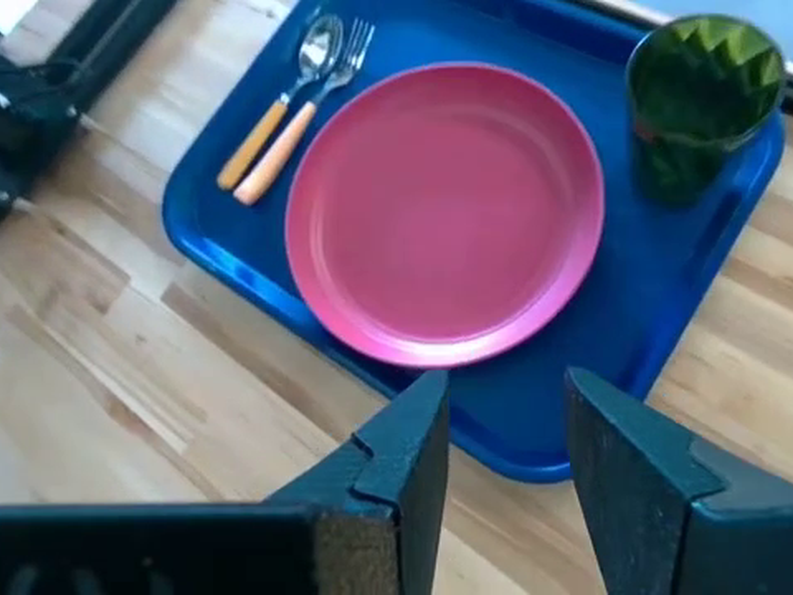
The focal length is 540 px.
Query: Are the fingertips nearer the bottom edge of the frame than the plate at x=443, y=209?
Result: Yes
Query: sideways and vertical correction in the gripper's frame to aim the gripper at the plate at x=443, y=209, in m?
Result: Left 0.027 m, down 0.031 m
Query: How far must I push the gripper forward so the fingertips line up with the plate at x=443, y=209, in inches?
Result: 13.6 in
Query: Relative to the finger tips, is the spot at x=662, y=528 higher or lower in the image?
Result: Lower
